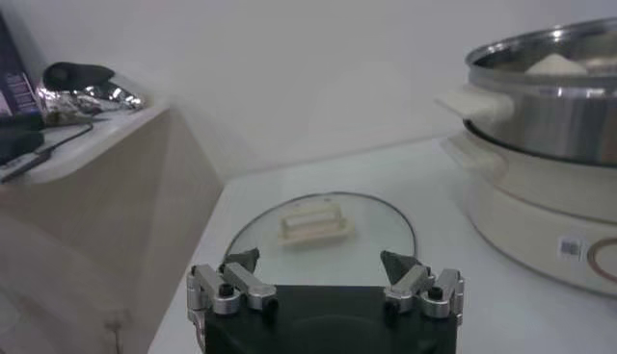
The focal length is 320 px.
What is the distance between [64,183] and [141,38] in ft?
1.38

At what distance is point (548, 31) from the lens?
41.8 cm

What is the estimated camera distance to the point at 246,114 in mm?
692

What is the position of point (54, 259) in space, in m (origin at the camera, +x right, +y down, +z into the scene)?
(-0.714, 0.227, 0.877)

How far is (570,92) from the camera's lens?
9.77 inches

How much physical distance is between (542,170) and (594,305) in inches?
5.69

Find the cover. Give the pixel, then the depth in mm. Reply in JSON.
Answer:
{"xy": [328, 236], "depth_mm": 440}

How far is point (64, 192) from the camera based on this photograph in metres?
0.78

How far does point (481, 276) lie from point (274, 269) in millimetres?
260

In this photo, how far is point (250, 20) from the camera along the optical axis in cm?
60.8

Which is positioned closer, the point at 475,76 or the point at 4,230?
the point at 475,76

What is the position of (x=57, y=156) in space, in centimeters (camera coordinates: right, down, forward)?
(-33.0, -2.9, 41.0)

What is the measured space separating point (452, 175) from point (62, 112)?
0.74 meters

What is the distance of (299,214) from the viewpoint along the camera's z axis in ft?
1.46

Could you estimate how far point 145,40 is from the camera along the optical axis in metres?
0.63

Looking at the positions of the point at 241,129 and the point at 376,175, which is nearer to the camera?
the point at 376,175

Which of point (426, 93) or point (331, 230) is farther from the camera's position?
point (426, 93)

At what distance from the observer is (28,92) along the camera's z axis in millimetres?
631
